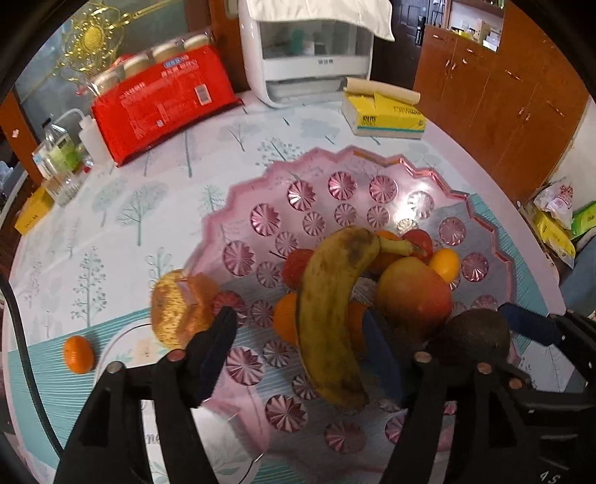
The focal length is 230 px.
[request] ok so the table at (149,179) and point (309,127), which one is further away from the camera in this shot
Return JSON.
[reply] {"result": "point (309,127)"}
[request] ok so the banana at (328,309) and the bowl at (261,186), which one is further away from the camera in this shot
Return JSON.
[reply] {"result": "bowl"}
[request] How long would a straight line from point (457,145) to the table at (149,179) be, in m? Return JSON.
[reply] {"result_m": 0.585}
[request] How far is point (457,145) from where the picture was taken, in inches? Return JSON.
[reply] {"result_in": 13.7}
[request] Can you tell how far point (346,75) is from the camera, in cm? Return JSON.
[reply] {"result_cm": 36.1}
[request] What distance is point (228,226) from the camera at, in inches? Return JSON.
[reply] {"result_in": 7.0}
